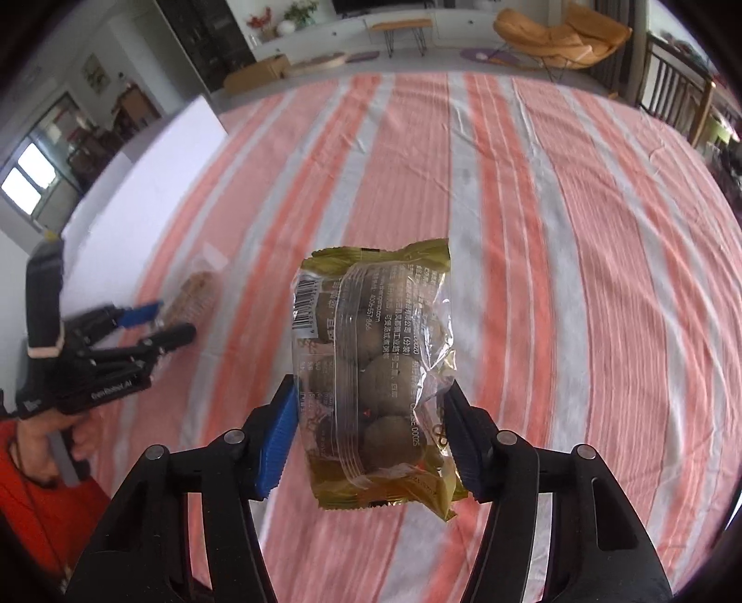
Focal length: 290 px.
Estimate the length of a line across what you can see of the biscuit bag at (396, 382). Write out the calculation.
Actual span ≈ 5.7 cm
Endpoints: (298, 389), (453, 378)
Span in the image = sqrt((453 - 298)^2 + (389 - 378)^2) = 155 px
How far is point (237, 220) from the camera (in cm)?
26.3
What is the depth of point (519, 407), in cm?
13.7
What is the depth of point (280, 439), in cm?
8.3
